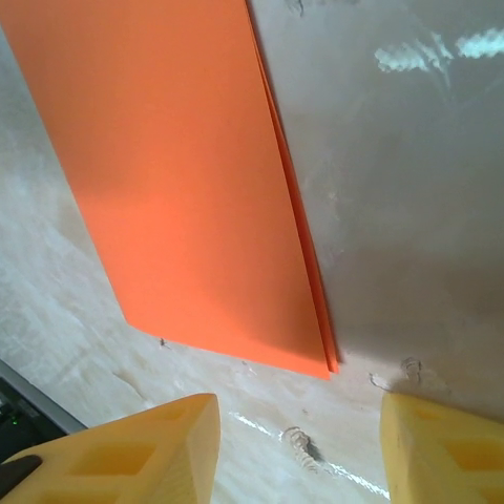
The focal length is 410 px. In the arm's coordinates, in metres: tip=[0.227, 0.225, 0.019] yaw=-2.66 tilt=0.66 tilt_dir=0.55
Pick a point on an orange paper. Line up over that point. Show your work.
Orange paper: at (152, 95)
Going straight down, the gripper lands at: (329, 382)
Gap right in the image ≈ -0.051 m
Gap up in the image ≈ 0.063 m
Image right, in the arm's axes = (cos(yaw), sin(yaw)) = (cos(-2.66), sin(-2.66)) = (-0.886, -0.463)
Image up, in the arm's axes = (-sin(yaw), cos(yaw)) = (0.463, -0.886)
Move = gap right * image right + gap up * image up = -0.051 * (-0.886, -0.463) + 0.063 * (0.463, -0.886) = (0.074, -0.032) m
New position = tip + move = (0.227, 0.225) + (0.074, -0.032) = (0.301, 0.193) m
Length of the move = sqrt(0.074^2 + (-0.032)^2) = 0.081 m
Already lined up (within 0.02 m)? 0.081 >= 0.02, so no
